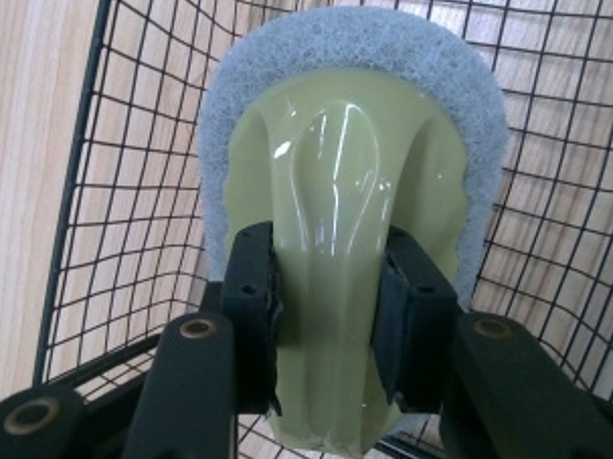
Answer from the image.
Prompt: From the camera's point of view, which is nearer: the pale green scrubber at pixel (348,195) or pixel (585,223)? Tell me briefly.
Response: It looks like the pale green scrubber at pixel (348,195) is nearer.

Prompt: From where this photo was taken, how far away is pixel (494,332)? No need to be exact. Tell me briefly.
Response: The camera is 3 in from pixel (494,332).

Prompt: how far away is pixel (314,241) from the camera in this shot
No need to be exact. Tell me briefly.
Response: It's 4 in away.

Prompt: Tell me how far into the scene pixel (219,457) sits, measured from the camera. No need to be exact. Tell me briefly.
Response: Maybe 2 in.

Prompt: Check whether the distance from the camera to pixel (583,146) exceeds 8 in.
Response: nope

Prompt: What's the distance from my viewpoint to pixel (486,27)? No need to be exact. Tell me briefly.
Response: It's roughly 6 in from the lens.

